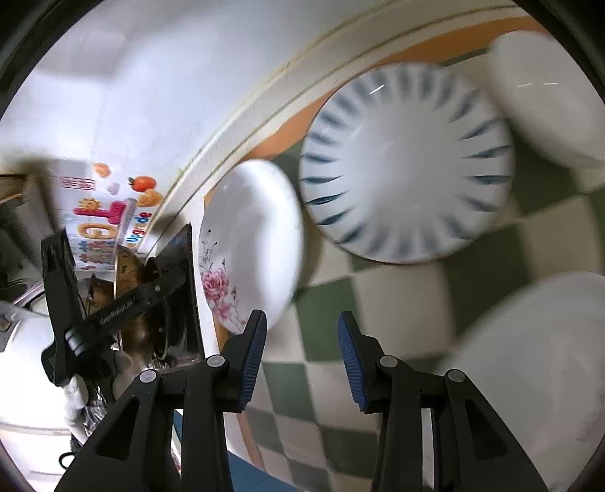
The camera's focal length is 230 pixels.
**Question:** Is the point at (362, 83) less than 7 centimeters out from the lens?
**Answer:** no

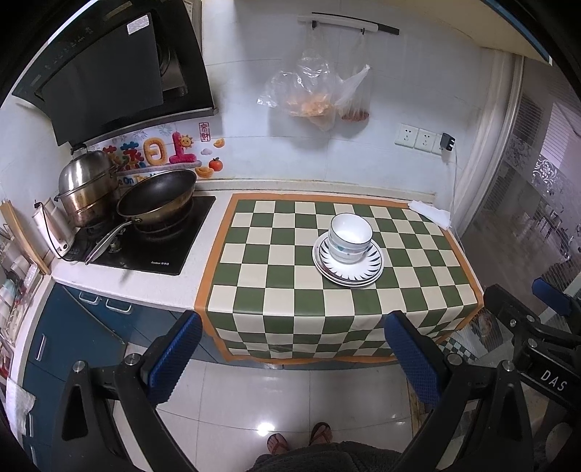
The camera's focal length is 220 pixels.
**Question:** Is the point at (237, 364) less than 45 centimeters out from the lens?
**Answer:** no

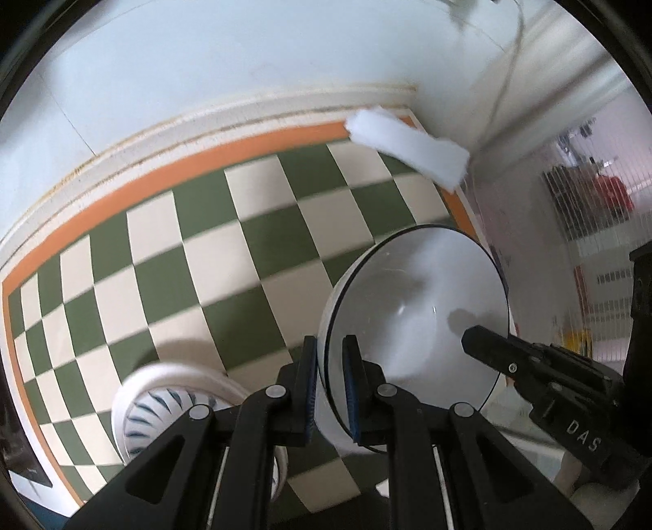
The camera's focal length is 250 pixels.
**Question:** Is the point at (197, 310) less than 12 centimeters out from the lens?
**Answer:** no

